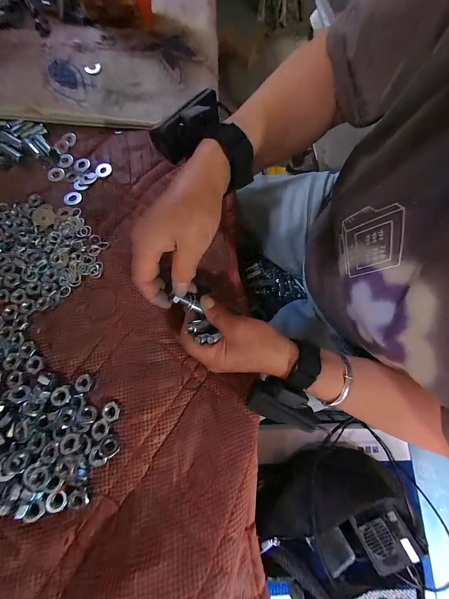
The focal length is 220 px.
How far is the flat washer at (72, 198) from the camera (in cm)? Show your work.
Opposite edges: (63, 198), (82, 198)
Real size ~ 2.4 cm
Apparent size = 82 - 63 = 19 px
Depth = focal length * real size / apparent size = 220 * 2.4 / 19 = 27.8 cm
